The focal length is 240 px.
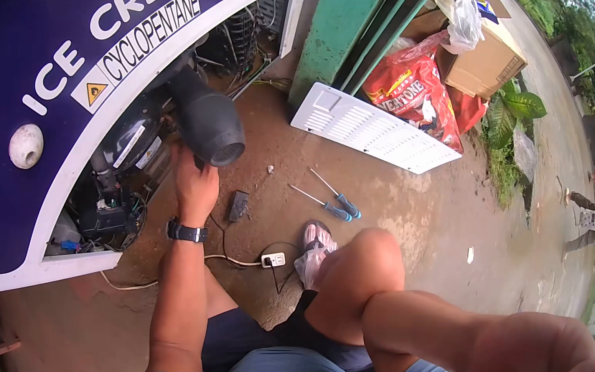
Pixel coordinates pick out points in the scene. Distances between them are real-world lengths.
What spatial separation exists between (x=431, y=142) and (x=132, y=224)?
35.63 inches

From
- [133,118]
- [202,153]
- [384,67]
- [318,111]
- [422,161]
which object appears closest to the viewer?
[202,153]

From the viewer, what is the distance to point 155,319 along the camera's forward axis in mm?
284

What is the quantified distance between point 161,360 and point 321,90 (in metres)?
0.697

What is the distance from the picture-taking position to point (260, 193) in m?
0.782

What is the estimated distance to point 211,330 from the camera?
466 millimetres

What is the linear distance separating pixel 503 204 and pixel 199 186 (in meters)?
1.697

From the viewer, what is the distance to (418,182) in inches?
38.57

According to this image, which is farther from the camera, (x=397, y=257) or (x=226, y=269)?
(x=226, y=269)

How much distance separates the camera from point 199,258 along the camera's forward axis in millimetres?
343

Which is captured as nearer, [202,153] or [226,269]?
[202,153]

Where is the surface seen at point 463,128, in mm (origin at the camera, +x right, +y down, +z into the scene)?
(786, -282, 898)

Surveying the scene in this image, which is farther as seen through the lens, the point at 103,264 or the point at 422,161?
the point at 422,161

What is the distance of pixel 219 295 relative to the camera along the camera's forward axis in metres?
0.522

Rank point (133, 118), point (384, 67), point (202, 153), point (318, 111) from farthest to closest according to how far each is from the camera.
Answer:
point (318, 111) → point (384, 67) → point (133, 118) → point (202, 153)

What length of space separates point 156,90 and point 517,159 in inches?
76.10

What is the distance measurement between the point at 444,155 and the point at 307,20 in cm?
68.7

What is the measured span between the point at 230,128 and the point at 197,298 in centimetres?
26.5

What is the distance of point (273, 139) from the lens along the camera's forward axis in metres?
0.822

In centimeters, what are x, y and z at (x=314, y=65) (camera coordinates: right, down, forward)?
(4.7, -32.7, 57.9)

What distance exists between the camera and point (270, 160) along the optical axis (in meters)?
0.806

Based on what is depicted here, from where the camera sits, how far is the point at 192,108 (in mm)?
274

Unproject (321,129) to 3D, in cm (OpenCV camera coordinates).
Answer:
(8.6, -20.1, 82.1)
